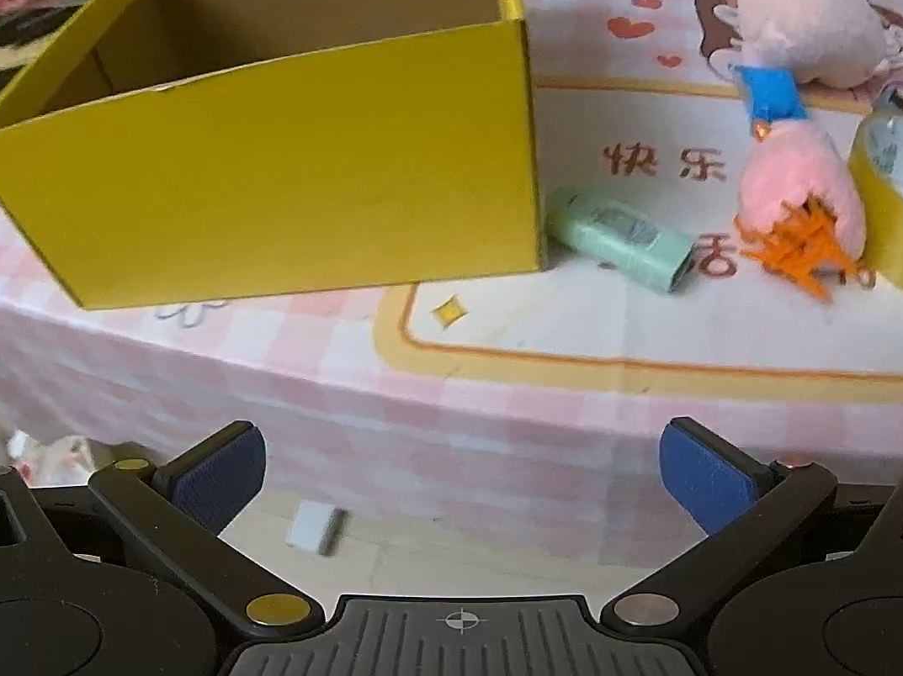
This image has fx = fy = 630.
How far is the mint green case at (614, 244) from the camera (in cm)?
27.6
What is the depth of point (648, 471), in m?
0.229
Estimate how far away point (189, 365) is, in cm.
27.3
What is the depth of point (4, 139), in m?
0.202
